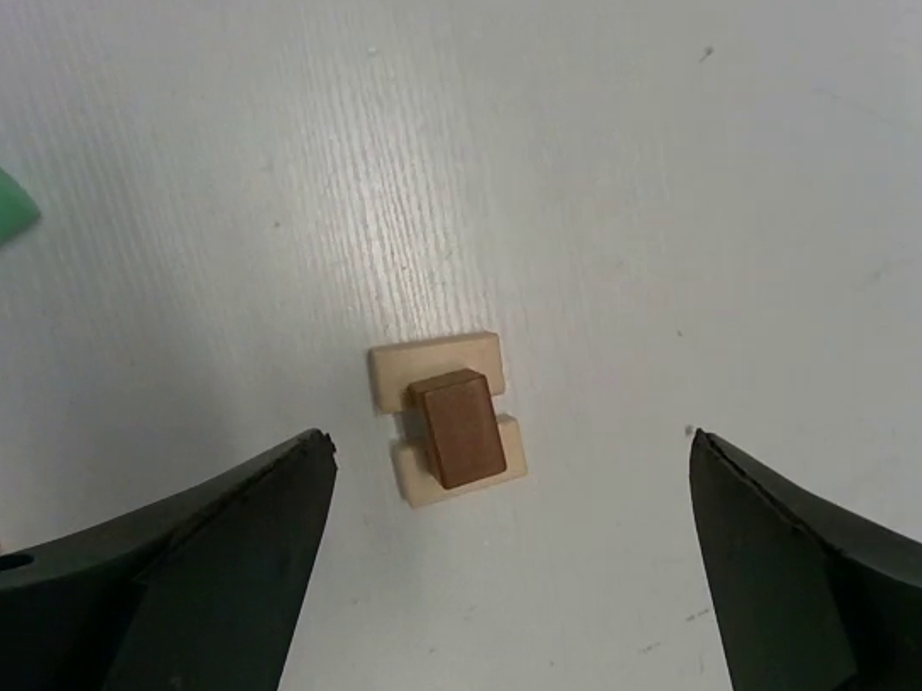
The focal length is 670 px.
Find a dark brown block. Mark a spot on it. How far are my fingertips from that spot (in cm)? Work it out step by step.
Where the fingertips would meet: at (510, 447), depth ≈ 14.9 cm
Dark brown block: at (464, 449), depth ≈ 28.6 cm
Ahead = object depth - fingertip depth = 28.6 - 14.9 = 13.7 cm
Right of the fingertips ≈ -2.6 cm
Down from the fingertips ≈ 1.6 cm
Total distance = √(ahead² + right² + down²) = √(13.7² + (-2.6)² + 1.6²) = 14.0 cm
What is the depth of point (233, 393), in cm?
29.2
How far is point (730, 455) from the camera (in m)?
0.13
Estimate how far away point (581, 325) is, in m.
0.35
